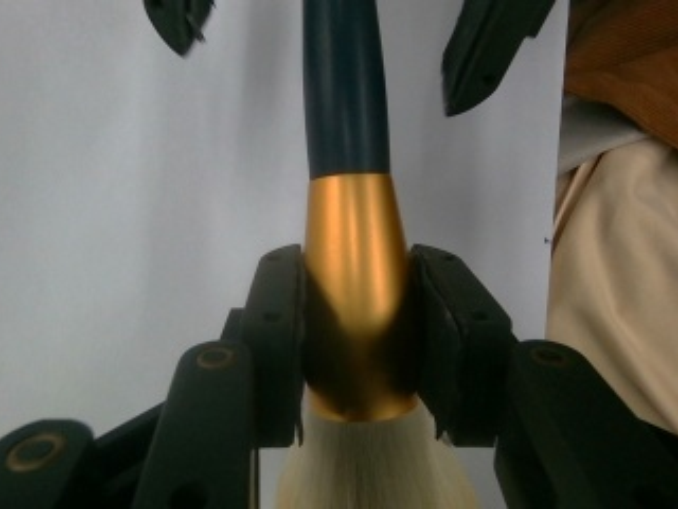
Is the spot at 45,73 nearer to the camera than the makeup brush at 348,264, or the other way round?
The makeup brush at 348,264
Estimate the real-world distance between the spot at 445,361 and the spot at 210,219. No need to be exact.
4 inches
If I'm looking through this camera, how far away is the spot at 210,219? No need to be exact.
6 inches
